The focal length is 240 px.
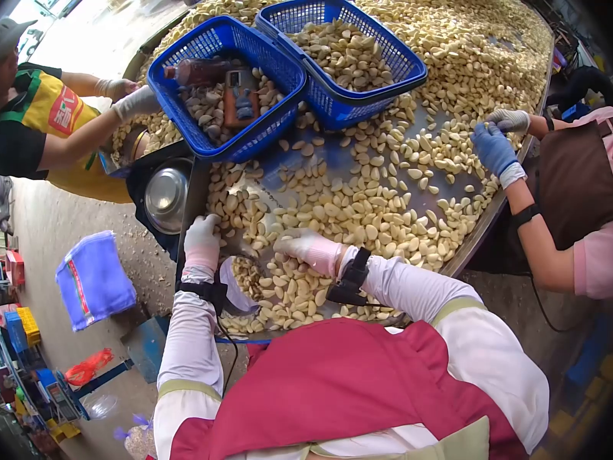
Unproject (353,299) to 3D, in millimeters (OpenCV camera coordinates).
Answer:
(84, 121, 397)

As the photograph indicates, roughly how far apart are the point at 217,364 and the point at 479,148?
666mm

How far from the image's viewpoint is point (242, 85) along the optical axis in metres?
0.442

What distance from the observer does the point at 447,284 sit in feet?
1.012

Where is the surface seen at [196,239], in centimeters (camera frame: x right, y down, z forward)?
(-22.3, 1.9, 43.9)

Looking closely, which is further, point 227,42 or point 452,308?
point 227,42

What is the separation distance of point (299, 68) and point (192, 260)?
40.4 centimetres

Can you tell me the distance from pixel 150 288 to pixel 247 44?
1.558 metres

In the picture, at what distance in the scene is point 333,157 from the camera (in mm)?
591

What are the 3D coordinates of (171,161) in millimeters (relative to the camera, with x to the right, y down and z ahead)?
(-375, -191, 557)

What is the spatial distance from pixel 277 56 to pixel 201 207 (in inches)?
14.26

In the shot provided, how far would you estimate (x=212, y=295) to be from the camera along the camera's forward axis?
0.418m

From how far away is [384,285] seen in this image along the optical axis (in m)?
0.348

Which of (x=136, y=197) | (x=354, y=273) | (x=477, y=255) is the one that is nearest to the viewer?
(x=354, y=273)

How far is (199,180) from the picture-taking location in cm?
46.6

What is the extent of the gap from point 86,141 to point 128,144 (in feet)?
0.596

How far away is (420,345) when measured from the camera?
19.0 cm

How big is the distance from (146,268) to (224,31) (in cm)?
151.2

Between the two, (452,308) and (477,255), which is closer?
(452,308)

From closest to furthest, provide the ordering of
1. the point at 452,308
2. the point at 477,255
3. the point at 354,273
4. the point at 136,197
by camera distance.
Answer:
the point at 452,308 → the point at 354,273 → the point at 477,255 → the point at 136,197

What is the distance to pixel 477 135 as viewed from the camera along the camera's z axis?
0.366 meters

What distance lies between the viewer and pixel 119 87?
17.71 inches

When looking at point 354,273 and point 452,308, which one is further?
point 354,273
